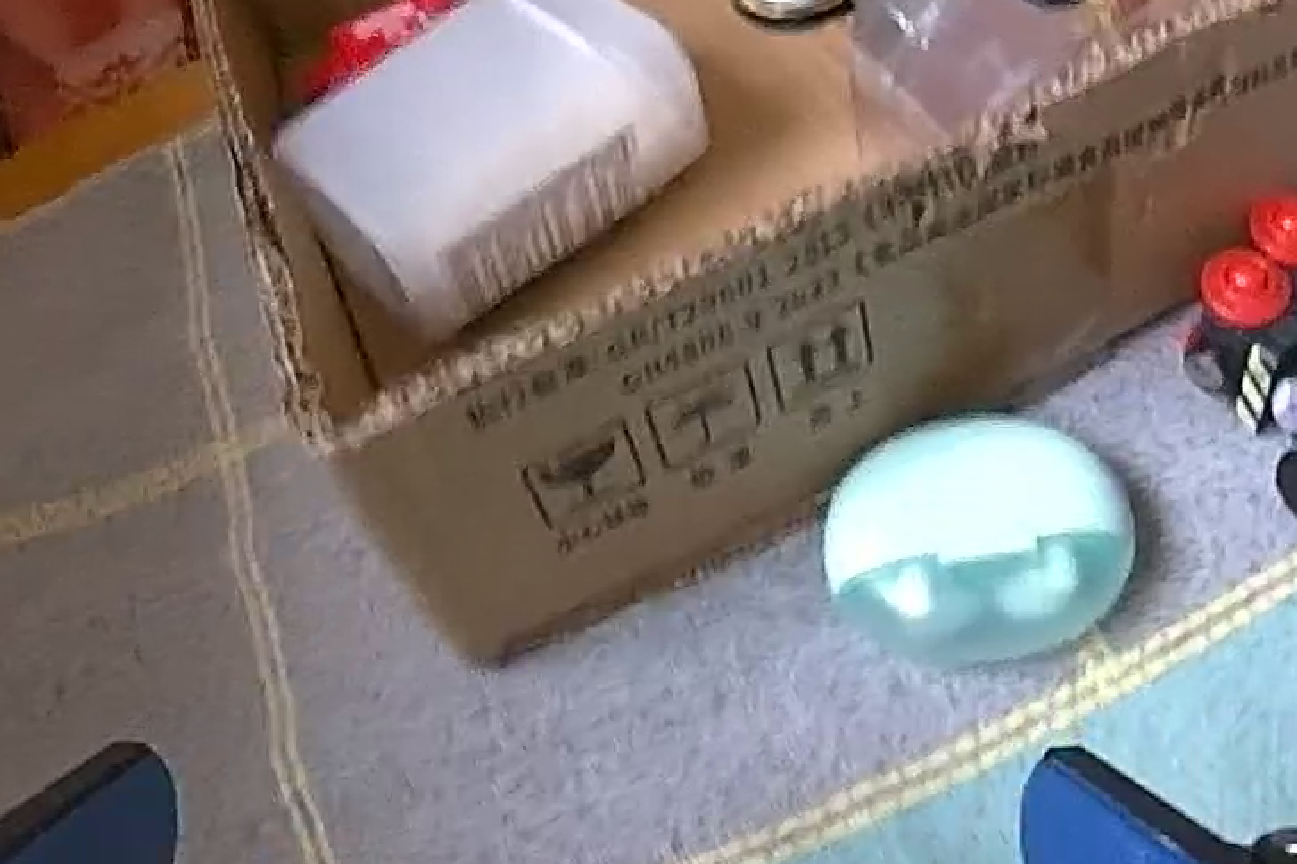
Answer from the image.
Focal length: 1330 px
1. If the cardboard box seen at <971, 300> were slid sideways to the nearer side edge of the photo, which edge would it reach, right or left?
Right
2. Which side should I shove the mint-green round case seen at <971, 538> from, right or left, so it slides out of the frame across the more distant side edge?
Right
